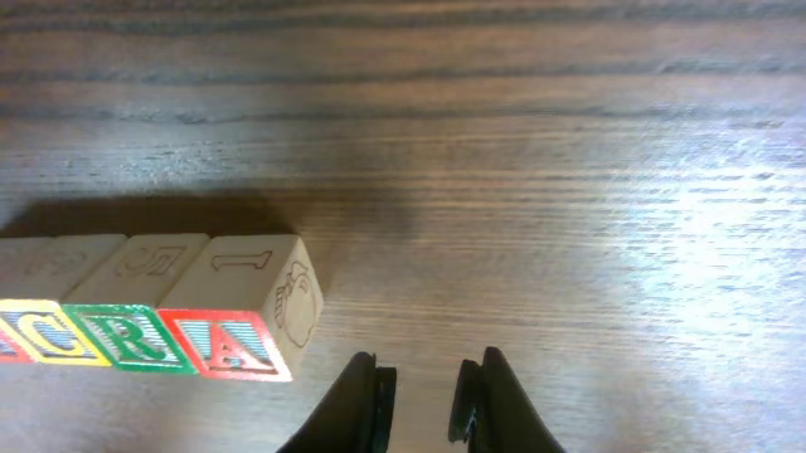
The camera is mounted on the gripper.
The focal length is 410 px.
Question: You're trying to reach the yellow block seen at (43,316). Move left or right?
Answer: Left

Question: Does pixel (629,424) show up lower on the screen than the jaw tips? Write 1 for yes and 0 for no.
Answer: 1

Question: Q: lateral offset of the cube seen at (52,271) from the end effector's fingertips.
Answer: Left 101 mm

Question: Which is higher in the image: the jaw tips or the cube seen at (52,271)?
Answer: The cube seen at (52,271)

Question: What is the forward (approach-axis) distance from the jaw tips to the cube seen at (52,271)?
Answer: 29 mm

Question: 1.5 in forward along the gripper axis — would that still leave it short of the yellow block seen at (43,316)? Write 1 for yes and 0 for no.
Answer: 0

